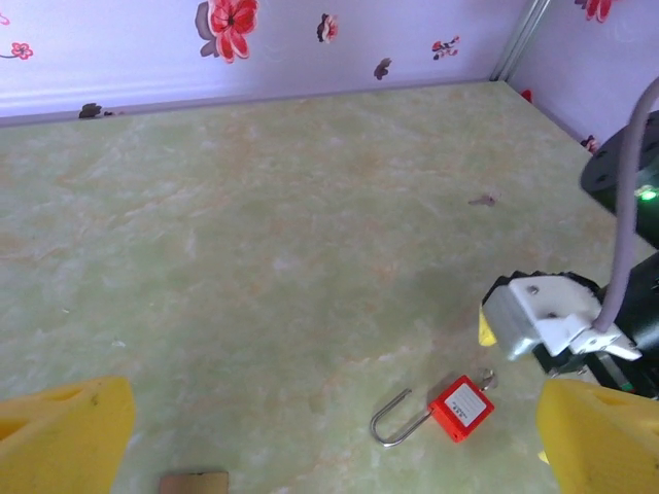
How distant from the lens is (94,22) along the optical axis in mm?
492

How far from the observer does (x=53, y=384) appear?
327 millimetres

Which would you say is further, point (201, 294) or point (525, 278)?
point (201, 294)

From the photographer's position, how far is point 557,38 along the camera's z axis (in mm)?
774

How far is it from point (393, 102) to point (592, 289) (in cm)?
52.8

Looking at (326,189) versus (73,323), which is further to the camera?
(326,189)

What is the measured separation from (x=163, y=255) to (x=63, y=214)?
123mm

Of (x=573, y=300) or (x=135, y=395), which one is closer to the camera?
(x=573, y=300)

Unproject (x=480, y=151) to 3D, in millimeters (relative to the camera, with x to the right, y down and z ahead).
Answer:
(248, -156, 664)

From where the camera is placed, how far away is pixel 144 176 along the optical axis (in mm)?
493

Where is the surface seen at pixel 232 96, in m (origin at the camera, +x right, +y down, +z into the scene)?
(-0.156, -0.241, 0.645)

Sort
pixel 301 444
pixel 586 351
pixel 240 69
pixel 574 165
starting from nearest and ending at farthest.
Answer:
pixel 586 351, pixel 301 444, pixel 240 69, pixel 574 165

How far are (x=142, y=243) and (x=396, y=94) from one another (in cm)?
52.0

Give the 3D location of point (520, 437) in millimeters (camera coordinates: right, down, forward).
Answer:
(176, 176, 369)

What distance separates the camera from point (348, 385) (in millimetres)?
372

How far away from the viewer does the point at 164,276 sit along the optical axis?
40.9cm

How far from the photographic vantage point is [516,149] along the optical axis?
27.15 inches

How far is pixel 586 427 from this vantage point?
0.073 m

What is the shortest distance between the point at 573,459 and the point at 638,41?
0.842 meters

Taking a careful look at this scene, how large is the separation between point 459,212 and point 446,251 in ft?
0.268

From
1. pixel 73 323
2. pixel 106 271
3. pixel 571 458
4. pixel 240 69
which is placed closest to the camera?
pixel 571 458

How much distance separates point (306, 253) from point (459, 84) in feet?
1.838

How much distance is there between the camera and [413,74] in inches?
30.90
